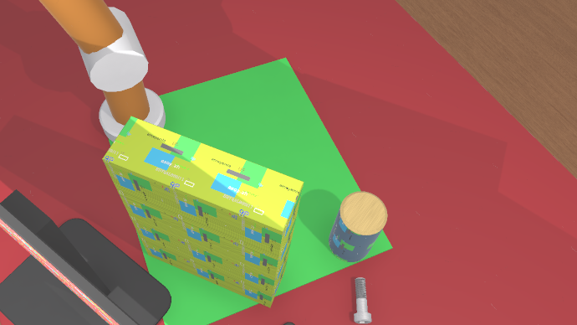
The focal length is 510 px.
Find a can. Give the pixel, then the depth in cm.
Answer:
(357, 226), 70.7 cm

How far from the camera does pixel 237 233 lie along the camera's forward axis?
21.90 inches

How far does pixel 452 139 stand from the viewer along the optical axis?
0.939 m

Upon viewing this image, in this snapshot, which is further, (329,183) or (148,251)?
(329,183)

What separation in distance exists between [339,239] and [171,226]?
25.6 cm

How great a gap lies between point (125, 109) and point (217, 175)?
1.191ft

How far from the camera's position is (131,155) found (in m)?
0.531

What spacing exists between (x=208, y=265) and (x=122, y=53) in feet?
1.032

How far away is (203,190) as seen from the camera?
0.518 metres

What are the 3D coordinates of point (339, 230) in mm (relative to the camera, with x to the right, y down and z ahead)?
(72, 97, 743)

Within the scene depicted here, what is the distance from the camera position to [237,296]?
2.526 ft

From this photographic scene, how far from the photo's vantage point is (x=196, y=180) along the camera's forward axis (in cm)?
52.2

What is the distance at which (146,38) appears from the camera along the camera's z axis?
3.305 ft

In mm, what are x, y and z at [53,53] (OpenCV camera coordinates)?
(-457, -212, 973)

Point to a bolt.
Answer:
(361,302)

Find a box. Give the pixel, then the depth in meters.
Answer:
(206, 208), 0.532 meters

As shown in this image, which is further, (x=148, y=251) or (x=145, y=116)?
(x=145, y=116)

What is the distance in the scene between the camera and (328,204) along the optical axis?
854mm

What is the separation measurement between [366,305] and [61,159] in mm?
554
